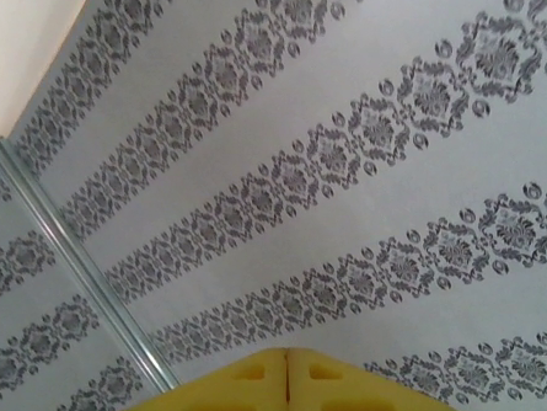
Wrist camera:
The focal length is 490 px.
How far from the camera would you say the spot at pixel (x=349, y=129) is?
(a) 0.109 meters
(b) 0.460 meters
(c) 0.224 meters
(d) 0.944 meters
b

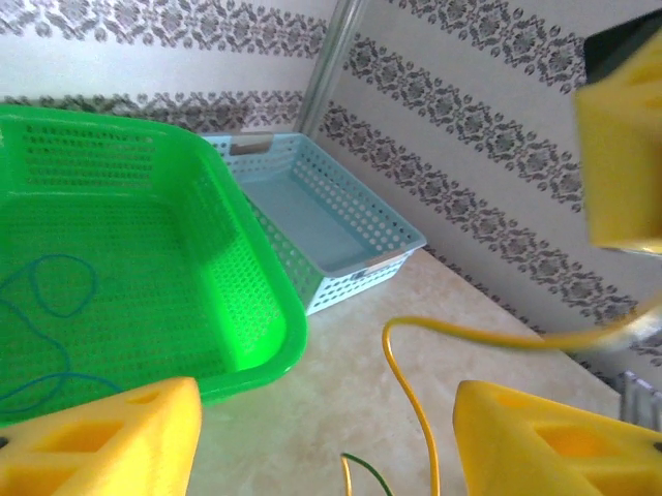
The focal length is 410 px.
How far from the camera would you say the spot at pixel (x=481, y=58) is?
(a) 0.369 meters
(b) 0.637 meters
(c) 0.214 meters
b

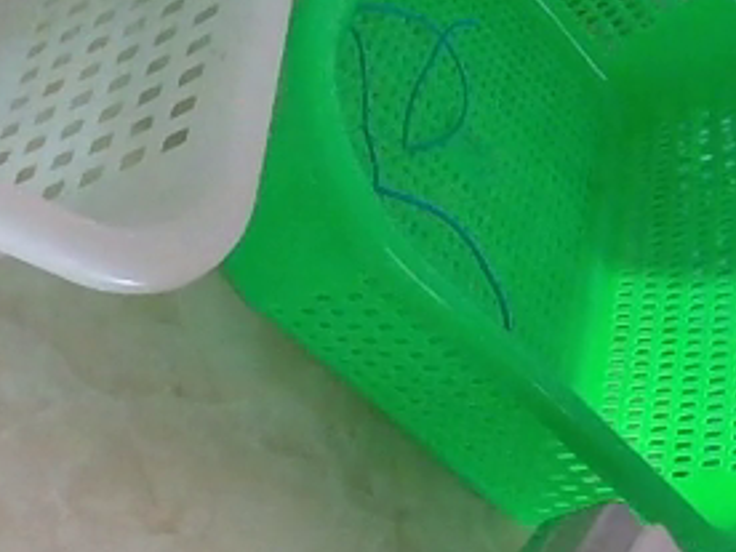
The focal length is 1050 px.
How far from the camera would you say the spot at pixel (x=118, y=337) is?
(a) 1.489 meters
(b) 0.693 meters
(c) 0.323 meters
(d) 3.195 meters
c

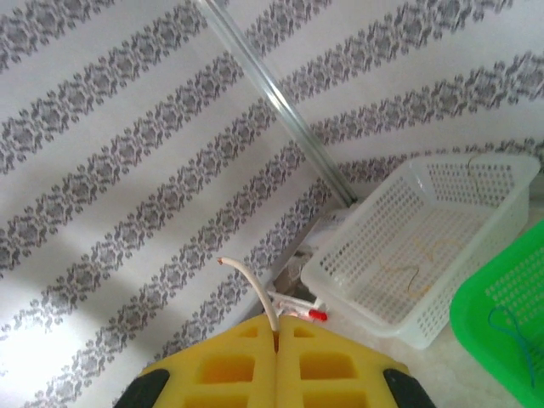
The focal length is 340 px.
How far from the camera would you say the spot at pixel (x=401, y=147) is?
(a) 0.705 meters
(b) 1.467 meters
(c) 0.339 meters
a

